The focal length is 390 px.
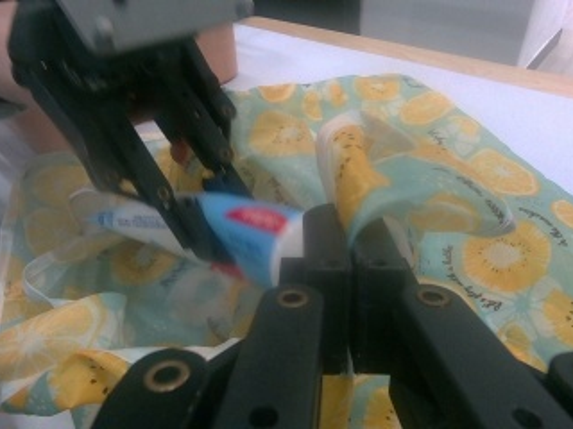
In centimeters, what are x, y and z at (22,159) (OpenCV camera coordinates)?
(-24.7, -5.1, 37.3)

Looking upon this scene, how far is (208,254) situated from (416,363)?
0.134m

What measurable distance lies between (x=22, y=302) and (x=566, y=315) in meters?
0.286

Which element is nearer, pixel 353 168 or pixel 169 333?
pixel 353 168

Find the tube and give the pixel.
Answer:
(248,229)

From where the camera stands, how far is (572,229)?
0.695ft

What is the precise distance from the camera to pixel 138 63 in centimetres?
18.6

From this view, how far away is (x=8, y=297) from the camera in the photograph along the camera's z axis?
22.4 centimetres

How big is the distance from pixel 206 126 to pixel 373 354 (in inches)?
6.27

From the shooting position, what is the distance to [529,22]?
140.9 centimetres

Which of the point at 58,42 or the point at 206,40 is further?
the point at 206,40

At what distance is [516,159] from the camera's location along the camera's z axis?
269mm

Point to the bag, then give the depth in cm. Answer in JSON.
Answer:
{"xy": [355, 168], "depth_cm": 10.1}

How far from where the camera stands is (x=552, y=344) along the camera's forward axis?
0.601 ft

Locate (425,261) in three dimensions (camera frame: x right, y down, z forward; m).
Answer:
(0.083, 0.029, 0.230)

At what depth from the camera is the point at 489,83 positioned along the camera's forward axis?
408mm

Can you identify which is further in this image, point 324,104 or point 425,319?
point 324,104

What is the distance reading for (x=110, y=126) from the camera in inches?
7.09

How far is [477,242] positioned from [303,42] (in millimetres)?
420
